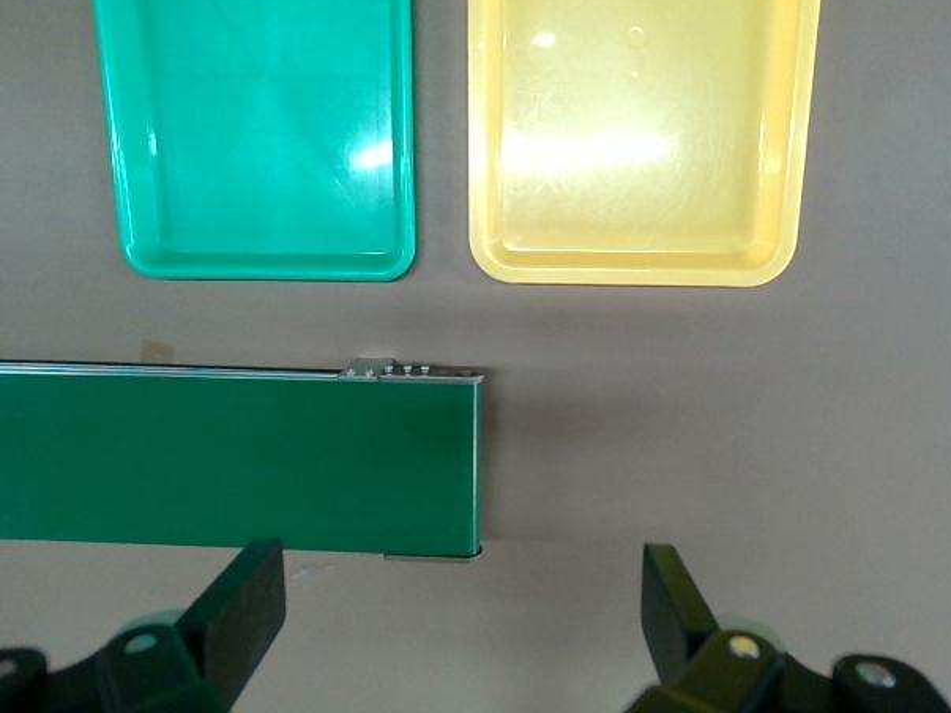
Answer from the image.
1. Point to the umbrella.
Not in this picture
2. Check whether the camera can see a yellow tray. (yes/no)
Yes
